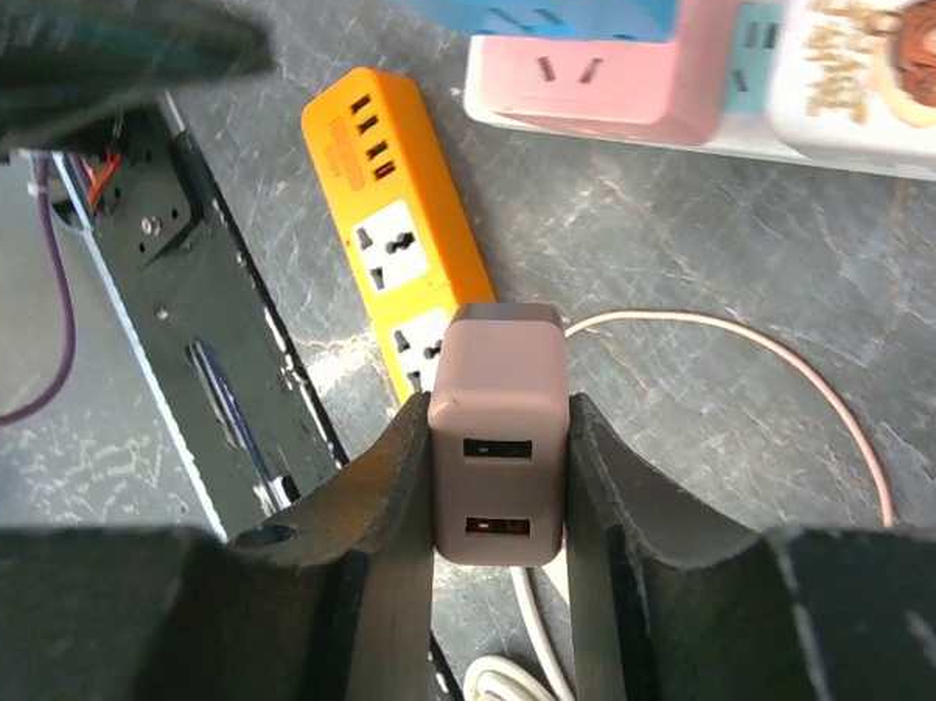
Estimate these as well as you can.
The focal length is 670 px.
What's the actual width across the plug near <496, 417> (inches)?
0.9 in
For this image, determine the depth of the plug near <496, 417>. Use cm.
Its depth is about 11.8 cm.
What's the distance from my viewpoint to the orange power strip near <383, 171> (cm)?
Its depth is about 29.4 cm.
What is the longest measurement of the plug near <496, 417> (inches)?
It's 2.2 in long.
